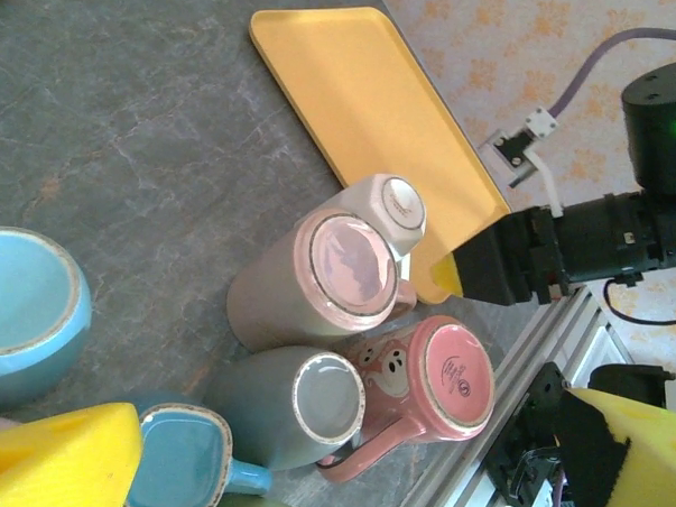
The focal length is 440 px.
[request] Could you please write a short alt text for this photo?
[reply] Several upturned mugs and a yellow tray sit on a grey surface near robotic equipment.
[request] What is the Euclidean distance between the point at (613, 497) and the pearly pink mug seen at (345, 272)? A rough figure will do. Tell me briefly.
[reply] It comes to 217mm.
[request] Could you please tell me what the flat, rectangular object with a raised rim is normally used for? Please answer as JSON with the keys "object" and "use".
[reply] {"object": "tray", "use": "carrying or holding items such as food and drinks"}
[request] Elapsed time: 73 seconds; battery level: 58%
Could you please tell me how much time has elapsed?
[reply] The elapsed time is 73 seconds.
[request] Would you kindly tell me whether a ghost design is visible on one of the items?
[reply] Yes, a ghost design is visible on one of the items.
